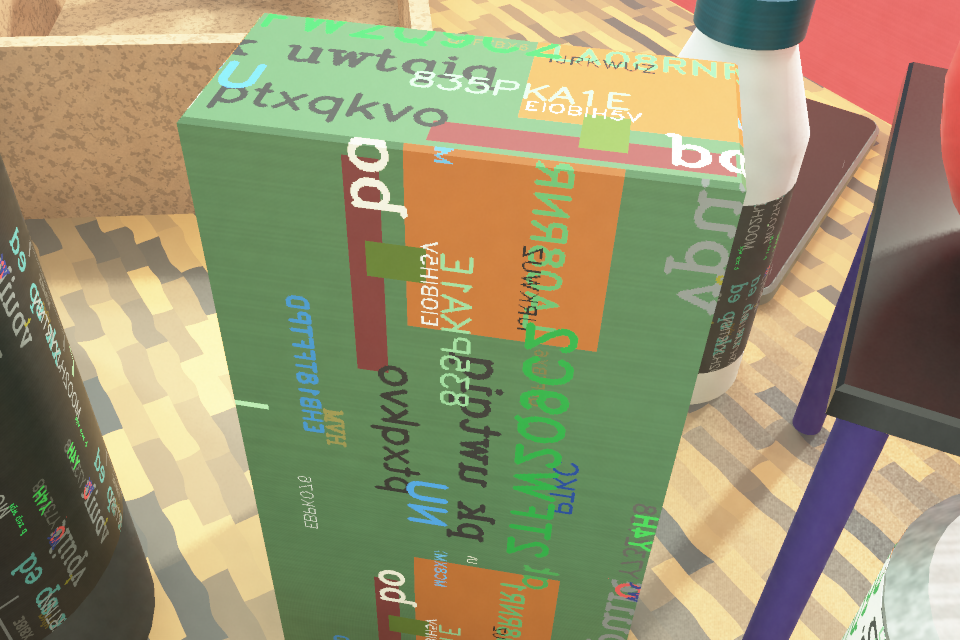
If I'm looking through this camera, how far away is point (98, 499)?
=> The estimated depth of point (98, 499) from the camera is 21.5 centimetres.
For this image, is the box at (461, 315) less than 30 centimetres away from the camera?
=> yes
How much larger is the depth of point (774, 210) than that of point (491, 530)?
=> From the viewpoint, point (774, 210) is farther than point (491, 530) by approximately 7.1 centimetres.
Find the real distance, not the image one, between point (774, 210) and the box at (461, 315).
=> The straight-line distance between point (774, 210) and the box at (461, 315) is 14.4 centimetres.
